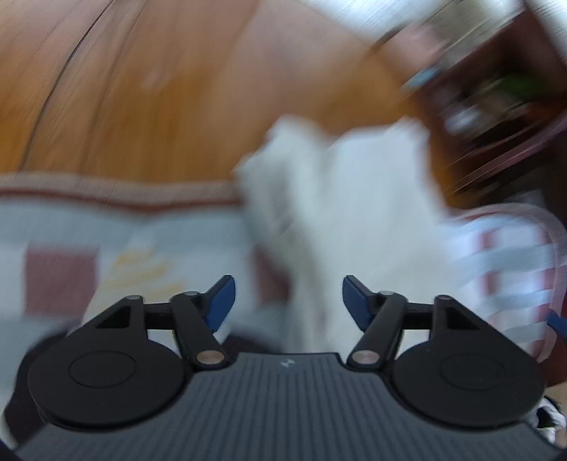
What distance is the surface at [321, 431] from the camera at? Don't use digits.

Four centimetres

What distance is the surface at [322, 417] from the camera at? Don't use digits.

Four centimetres

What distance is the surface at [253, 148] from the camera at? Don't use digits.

Twenty-nine centimetres

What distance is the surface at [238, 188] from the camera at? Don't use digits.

Twenty-six centimetres

